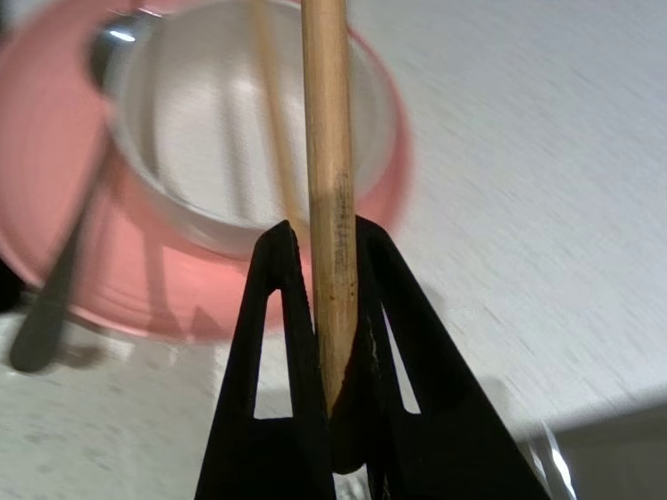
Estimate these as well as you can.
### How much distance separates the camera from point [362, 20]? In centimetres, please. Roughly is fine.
35 cm

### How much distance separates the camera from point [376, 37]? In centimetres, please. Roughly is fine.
34 cm

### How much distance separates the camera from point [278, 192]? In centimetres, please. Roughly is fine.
28 cm

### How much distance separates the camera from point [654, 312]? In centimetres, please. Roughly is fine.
31 cm

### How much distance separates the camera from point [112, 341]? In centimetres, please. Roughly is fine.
24 cm

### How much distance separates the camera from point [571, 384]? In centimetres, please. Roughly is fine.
28 cm

